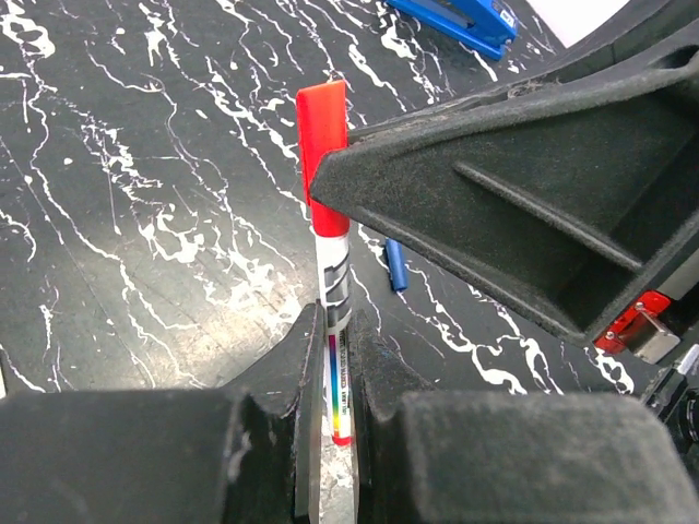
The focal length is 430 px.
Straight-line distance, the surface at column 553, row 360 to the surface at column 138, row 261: 34 cm.
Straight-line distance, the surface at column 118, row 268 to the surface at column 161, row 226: 4 cm.
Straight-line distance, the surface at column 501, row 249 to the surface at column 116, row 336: 24 cm.
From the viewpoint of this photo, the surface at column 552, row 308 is 11 cm away.
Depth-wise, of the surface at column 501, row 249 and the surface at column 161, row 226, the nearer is the surface at column 501, row 249.
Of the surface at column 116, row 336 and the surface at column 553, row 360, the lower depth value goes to the surface at column 116, row 336.
